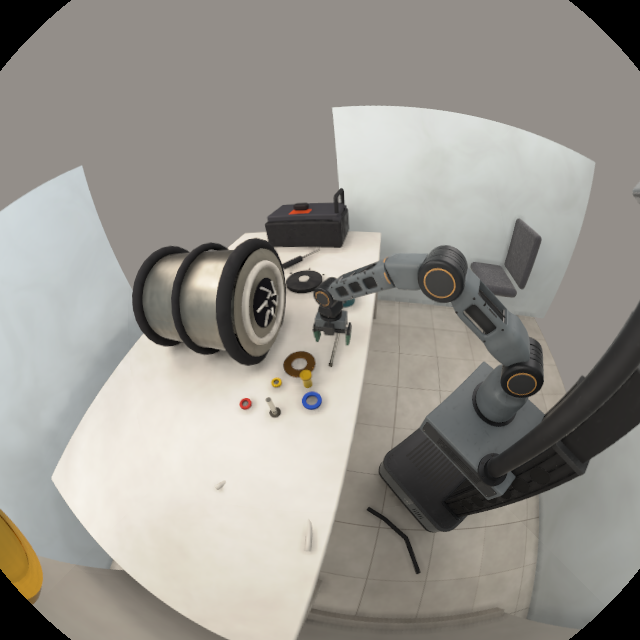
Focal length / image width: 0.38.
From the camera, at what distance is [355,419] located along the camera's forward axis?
25.74 inches

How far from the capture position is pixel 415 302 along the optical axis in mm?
2145

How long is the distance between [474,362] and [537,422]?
4.048 feet

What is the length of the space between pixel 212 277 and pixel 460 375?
1.653 metres

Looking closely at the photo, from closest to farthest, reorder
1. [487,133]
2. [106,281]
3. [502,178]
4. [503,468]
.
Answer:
[503,468] → [106,281] → [487,133] → [502,178]

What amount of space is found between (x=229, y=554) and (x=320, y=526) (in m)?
0.247

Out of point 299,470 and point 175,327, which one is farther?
point 175,327

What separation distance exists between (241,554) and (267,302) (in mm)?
766

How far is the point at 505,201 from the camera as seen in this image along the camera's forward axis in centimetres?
130.0

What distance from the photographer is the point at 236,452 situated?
59.5 centimetres

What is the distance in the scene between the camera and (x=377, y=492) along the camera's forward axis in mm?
1039

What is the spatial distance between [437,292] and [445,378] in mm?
1337

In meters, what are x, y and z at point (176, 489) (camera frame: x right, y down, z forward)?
(-0.412, 0.486, 0.496)

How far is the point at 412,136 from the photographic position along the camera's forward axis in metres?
1.235

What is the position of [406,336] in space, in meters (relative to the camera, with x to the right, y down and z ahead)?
(0.687, 0.131, 1.856)

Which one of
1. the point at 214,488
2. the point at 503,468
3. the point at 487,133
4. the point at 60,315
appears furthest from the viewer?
the point at 487,133

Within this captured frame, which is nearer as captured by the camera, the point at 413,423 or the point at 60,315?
the point at 60,315

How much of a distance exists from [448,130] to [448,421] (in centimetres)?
171.9

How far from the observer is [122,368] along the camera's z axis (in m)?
0.860

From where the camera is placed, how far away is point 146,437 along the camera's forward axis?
2.027ft

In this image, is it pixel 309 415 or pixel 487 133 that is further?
pixel 487 133

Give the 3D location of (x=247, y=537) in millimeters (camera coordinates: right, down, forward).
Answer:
(-178, 533, 411)

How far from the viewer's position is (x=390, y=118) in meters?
1.188
